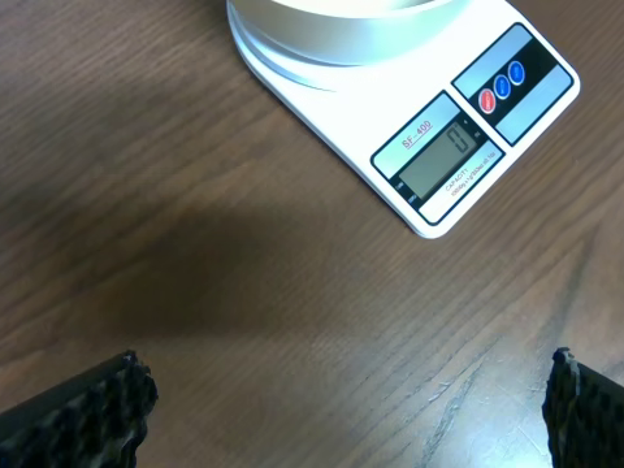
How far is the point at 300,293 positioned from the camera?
9.77 inches

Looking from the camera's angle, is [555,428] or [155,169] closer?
[555,428]

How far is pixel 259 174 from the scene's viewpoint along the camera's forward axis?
0.873ft

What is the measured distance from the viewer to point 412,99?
249mm

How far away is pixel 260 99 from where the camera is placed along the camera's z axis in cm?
27.8

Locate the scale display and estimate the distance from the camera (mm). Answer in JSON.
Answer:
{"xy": [438, 146], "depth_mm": 246}

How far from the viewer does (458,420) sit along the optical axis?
0.748 ft

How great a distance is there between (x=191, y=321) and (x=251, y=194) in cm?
8.2

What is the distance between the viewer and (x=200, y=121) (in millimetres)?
276

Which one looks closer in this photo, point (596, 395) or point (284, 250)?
point (596, 395)

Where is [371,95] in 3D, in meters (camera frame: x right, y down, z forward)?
(0.036, -0.082, 0.249)

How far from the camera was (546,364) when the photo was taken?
0.232 m

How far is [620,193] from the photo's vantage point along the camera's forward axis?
0.253m

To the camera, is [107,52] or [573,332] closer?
[573,332]

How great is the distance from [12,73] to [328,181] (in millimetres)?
216

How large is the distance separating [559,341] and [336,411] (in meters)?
0.137

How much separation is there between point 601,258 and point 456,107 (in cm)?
13.0

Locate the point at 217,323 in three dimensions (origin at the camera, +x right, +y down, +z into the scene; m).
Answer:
(-0.053, 0.051, 0.247)
